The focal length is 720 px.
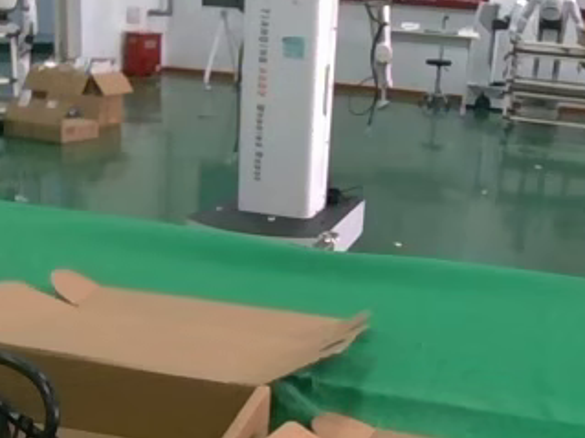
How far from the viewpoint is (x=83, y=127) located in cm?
503.9

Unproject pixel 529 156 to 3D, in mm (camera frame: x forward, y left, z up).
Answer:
(5008, -1706, 452)

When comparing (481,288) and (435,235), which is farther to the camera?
(435,235)

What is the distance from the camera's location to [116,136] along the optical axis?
503.9 centimetres

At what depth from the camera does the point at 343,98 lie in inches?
248.39

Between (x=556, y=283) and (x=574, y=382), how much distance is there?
219 millimetres

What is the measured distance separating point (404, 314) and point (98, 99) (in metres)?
4.85

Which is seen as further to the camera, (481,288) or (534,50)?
(534,50)

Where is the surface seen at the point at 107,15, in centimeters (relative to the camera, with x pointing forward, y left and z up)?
(686.8, 165.4, 185.6)

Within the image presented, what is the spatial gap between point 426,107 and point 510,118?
0.84 metres

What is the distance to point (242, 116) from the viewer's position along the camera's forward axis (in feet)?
8.52

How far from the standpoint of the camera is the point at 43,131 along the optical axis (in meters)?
4.94

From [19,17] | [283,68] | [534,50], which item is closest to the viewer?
[283,68]

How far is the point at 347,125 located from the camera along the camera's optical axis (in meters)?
5.67

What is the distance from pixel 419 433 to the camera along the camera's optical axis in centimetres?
48.7

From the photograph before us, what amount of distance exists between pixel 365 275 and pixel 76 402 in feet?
1.17

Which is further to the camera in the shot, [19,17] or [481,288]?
[19,17]

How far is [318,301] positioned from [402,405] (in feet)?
0.67

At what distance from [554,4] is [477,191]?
283.7cm

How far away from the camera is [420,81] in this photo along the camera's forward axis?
6.71m

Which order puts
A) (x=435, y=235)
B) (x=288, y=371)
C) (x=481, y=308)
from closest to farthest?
(x=288, y=371)
(x=481, y=308)
(x=435, y=235)

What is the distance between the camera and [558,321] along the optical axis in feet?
2.18

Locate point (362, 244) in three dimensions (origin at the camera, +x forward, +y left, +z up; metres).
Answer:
(3.261, -0.322, -0.116)
